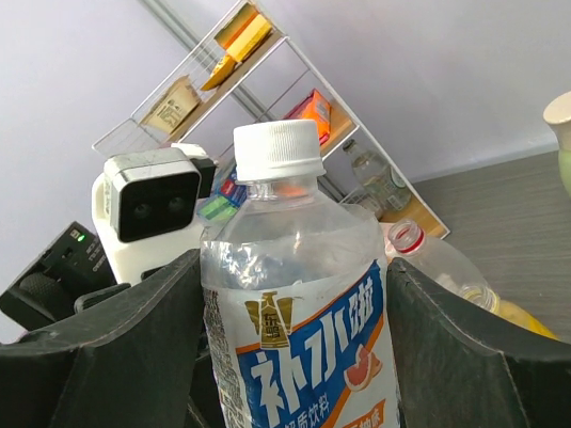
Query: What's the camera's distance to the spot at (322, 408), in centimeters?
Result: About 13.0 centimeters from the camera.
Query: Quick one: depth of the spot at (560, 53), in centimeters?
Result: About 55.3 centimeters.
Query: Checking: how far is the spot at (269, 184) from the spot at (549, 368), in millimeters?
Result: About 105 millimeters.
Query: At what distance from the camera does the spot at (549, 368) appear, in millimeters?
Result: Somewhere near 48 millimeters.
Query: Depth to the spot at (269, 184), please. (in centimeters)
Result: About 14.2 centimeters.
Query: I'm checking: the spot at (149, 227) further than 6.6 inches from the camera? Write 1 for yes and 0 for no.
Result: 1
